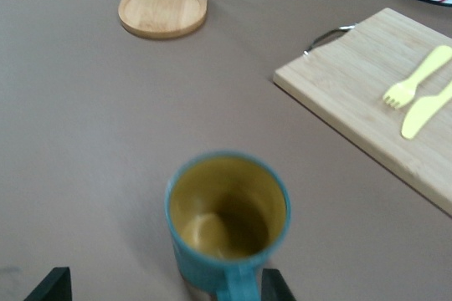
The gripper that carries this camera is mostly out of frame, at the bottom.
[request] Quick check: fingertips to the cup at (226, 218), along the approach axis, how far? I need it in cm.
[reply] Approximately 14.5 cm.
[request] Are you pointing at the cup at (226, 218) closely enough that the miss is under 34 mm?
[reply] no
